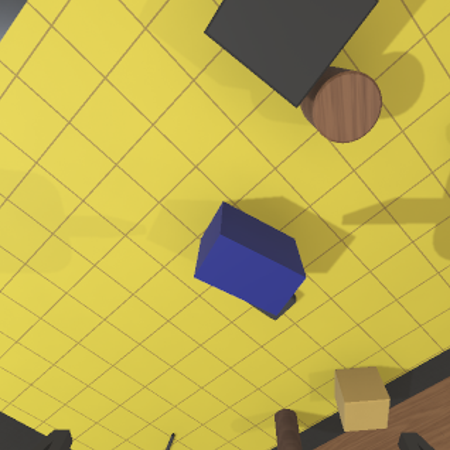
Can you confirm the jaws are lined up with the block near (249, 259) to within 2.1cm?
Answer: Yes.
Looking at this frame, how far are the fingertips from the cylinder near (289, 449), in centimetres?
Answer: approx 21cm
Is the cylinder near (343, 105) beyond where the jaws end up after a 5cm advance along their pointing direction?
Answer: Yes.
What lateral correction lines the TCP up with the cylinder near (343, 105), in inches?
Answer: It comes to 2in to the right.
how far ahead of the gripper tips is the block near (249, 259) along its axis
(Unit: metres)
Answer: Roughly 0.10m.
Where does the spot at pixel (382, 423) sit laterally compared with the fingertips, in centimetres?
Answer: Just about 11cm to the right.
